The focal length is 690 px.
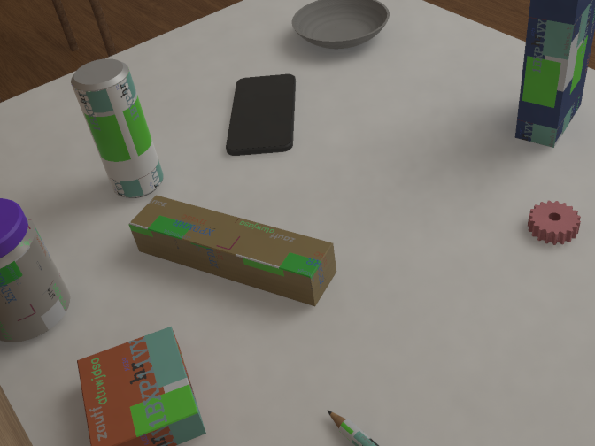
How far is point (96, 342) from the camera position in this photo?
576 millimetres

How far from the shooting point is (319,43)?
86.1 centimetres

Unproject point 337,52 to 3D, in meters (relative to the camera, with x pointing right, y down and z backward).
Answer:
(0.052, -0.218, -0.881)

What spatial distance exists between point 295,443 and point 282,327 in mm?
105

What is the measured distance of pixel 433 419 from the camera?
48.5cm

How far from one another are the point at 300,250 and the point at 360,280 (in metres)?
0.060

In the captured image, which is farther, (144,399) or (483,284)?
(483,284)

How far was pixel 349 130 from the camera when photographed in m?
0.753

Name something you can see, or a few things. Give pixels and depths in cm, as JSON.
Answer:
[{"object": "can", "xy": [118, 126], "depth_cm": 64.9}, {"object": "bowl", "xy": [340, 22], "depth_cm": 93.2}, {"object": "box", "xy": [235, 249], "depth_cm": 58.4}, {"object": "gear", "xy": [553, 222], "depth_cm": 59.3}]

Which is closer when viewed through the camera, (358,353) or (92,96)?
(358,353)

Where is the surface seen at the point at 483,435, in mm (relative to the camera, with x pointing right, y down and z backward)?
(128, 147, -470)

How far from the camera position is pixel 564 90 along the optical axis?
64.6 cm

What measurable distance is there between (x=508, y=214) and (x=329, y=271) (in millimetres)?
179

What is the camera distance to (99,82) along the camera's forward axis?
0.621 metres

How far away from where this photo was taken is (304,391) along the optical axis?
0.515 m

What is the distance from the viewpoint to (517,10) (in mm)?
2382

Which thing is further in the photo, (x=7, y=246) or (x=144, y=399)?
(x=7, y=246)

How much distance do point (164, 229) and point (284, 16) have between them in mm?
477
